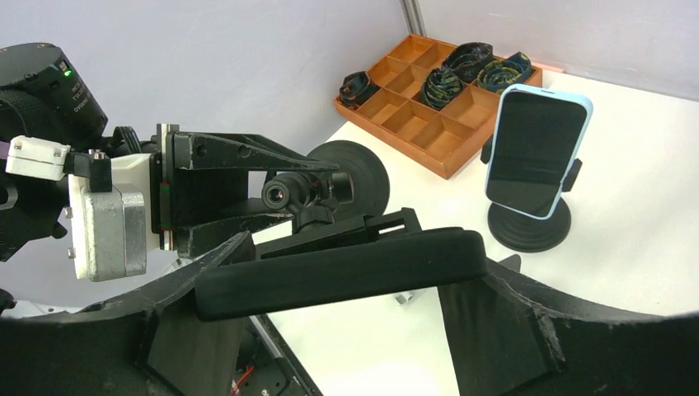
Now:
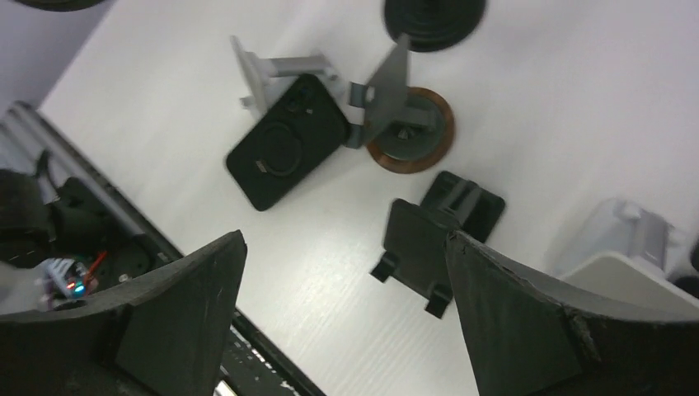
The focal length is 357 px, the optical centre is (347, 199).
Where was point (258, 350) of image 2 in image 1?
out of view
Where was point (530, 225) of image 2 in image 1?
out of view
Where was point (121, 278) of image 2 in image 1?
[263, 392]
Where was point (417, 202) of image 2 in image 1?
hidden
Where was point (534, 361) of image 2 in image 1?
on the gripper
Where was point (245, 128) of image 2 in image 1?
hidden
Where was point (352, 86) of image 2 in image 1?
hidden
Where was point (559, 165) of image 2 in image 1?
hidden
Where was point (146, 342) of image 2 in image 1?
on the gripper
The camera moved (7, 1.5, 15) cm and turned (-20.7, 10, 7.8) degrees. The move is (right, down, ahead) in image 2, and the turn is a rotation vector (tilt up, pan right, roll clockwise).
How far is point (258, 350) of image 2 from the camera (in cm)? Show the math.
Match in image 1: out of view, so can't triangulate
Depth: about 37.0 cm
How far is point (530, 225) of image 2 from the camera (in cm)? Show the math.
Match in image 1: out of view, so can't triangulate
Depth: about 31.8 cm
